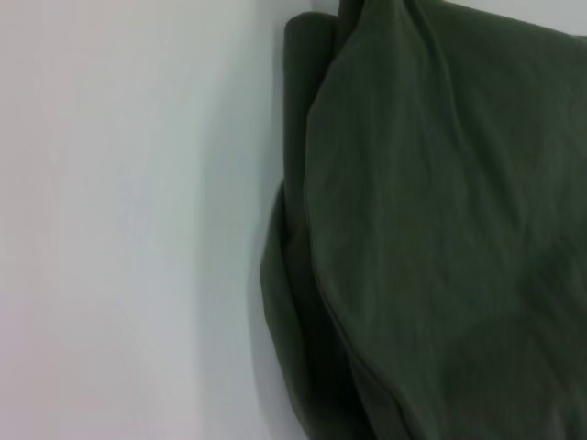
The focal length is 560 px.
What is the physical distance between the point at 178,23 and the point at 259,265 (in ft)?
0.357

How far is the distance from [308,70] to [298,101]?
16mm

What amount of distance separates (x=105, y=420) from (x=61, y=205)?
0.075m

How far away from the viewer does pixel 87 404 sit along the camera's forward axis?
7.25 inches

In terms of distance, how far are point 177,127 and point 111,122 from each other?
0.082 ft

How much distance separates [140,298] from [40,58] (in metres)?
0.099

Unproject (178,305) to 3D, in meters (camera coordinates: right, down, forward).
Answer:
(-0.040, 0.030, 0.204)

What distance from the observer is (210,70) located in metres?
0.238

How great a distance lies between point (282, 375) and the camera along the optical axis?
0.212m

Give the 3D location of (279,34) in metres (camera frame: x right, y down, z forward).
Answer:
(-0.004, -0.087, 0.256)

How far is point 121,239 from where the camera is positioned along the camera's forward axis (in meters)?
0.204

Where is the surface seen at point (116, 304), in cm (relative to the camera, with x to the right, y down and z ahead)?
(-6.0, 2.8, 19.6)

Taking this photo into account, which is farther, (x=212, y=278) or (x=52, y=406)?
(x=212, y=278)

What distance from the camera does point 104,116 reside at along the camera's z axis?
215mm

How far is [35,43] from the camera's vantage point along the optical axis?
213 millimetres

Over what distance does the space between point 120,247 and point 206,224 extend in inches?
1.32

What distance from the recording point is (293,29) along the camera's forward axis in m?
0.252

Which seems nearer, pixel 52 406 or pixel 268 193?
pixel 52 406

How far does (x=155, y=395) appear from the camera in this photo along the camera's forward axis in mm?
193

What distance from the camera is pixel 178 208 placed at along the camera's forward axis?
21.5cm

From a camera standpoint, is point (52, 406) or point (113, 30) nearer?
point (52, 406)
